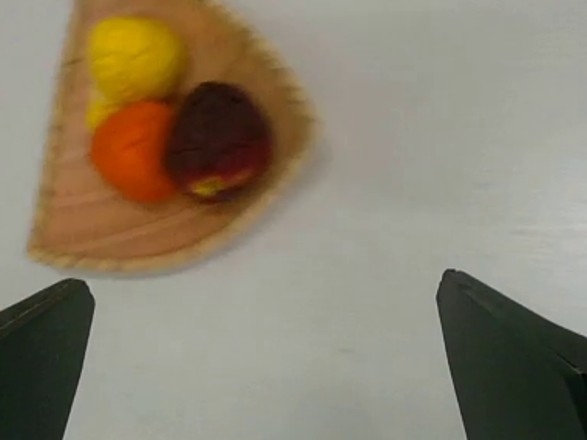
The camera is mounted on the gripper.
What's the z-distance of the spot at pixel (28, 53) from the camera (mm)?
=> The depth is 514 mm.
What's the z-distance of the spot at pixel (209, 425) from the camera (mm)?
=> The depth is 391 mm.
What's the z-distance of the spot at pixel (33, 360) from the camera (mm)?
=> The depth is 114 mm.
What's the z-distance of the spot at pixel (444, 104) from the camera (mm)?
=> The depth is 365 mm.
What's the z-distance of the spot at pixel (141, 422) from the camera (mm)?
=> The depth is 410 mm.
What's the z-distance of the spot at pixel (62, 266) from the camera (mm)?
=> The depth is 417 mm.
